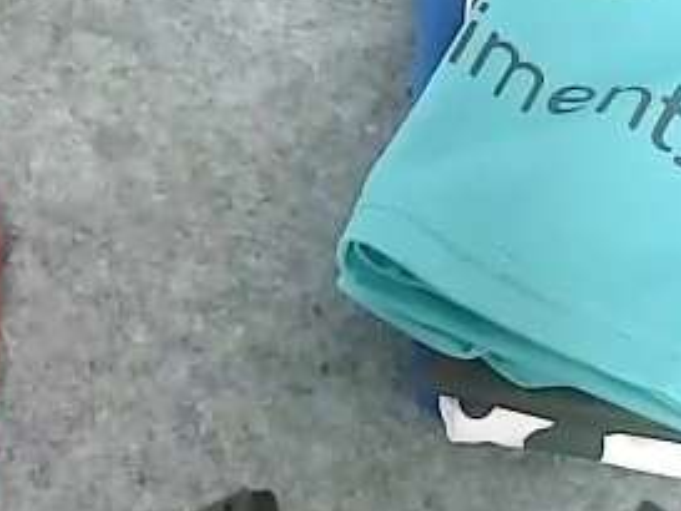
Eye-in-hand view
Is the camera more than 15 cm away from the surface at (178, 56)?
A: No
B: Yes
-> B
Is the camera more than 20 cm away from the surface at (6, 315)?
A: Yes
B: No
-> A
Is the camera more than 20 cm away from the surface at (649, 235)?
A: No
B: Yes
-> B
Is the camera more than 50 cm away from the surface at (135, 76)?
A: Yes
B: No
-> B
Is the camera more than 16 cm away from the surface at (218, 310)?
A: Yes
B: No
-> A
